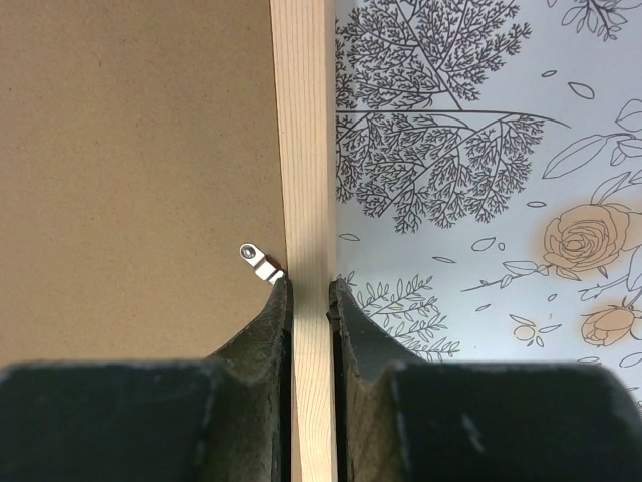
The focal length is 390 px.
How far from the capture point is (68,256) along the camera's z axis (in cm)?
16.2

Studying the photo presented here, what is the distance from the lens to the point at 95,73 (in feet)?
0.432

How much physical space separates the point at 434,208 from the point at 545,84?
5.0cm

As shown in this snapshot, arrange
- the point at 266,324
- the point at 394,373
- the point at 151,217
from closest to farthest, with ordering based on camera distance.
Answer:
the point at 394,373, the point at 266,324, the point at 151,217

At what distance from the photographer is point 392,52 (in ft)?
0.401

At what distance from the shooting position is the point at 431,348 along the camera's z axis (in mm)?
168

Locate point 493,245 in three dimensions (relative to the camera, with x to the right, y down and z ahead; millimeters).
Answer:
(64, 1, 144)

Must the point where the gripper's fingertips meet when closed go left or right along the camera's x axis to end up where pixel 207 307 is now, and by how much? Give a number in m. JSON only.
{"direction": "left", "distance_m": 0.046}

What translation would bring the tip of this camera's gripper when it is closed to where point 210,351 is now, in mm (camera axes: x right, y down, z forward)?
(-48, 32, 29)

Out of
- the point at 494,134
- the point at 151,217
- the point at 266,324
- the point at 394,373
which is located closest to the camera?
the point at 394,373

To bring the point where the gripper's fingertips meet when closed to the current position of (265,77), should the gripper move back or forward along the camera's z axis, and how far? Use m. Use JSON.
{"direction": "back", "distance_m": 0.022}

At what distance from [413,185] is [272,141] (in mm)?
52

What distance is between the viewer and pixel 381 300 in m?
0.162

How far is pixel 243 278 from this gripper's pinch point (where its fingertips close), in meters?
0.031

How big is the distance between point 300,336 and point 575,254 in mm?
105

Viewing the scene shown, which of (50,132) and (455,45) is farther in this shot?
(50,132)

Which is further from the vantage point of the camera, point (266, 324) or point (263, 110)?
point (263, 110)

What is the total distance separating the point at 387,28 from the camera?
120mm

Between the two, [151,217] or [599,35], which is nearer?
[599,35]

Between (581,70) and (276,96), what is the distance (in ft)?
0.303

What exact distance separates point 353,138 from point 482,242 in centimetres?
6.0

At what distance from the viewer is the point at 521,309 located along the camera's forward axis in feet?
0.502

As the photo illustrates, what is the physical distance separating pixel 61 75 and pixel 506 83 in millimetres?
147

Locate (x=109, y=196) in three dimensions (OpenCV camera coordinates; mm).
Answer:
(-80, -18, 149)

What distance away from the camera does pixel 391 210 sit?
14.5 cm

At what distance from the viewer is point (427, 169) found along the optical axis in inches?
5.35

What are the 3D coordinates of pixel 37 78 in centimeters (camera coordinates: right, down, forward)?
(-9.7, -5.6, 13.4)
